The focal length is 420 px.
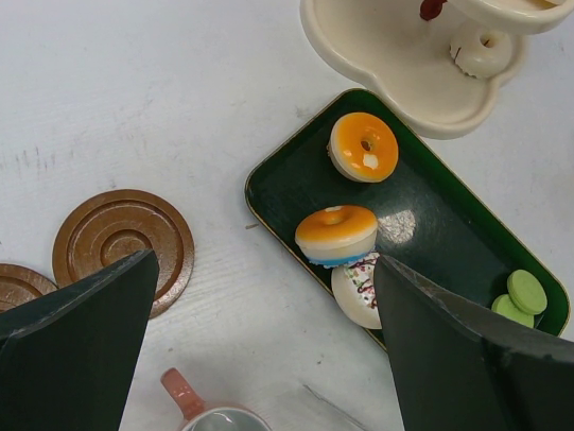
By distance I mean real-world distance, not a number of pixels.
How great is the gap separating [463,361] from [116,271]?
92 mm

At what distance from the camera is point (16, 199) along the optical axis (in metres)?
0.33

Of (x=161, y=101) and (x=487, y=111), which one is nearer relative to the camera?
(x=161, y=101)

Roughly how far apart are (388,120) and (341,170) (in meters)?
0.09

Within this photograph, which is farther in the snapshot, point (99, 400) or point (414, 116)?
point (414, 116)

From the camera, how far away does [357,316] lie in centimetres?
32.9

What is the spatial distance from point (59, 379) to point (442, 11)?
1.746ft

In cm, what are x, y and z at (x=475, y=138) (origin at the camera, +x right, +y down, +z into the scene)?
(20.9, -8.5, 46.4)

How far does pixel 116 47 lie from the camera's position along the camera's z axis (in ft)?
1.26

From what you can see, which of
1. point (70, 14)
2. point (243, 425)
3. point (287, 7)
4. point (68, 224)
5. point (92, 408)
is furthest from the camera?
point (287, 7)

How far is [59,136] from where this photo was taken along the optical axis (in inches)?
13.75

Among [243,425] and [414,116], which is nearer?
[243,425]

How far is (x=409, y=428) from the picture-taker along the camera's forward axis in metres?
0.11

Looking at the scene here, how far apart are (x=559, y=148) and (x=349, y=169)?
0.29 m

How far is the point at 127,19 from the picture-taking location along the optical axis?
15.51 inches

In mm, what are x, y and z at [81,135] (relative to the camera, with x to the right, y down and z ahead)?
(-178, -69, 354)

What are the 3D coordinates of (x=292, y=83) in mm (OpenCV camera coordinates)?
(5, -133, 421)

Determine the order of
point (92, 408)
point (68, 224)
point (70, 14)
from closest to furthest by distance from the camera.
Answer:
point (92, 408) → point (68, 224) → point (70, 14)

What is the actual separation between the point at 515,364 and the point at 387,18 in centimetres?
47.7

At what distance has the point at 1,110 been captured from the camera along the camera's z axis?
1.124 ft

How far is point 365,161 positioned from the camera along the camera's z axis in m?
0.37

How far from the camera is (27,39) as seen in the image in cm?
36.4

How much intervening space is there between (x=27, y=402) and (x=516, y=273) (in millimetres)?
434
